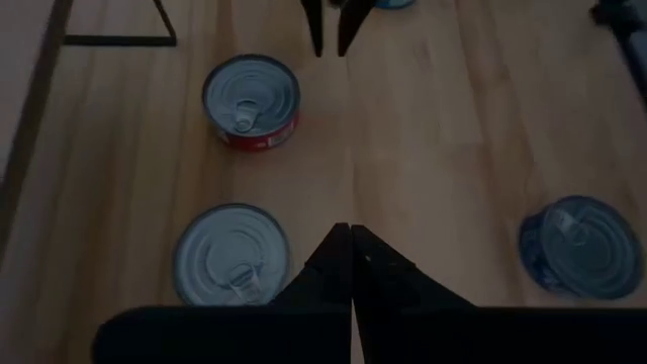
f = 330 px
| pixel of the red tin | (x=251, y=101) |
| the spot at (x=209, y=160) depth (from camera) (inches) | 11.7 |
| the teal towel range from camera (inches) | not visible |
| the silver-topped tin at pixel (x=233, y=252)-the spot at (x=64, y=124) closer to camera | silver-topped tin at pixel (x=233, y=252) |
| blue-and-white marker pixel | can't see any blue-and-white marker |
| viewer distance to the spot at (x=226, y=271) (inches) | 9.3 |
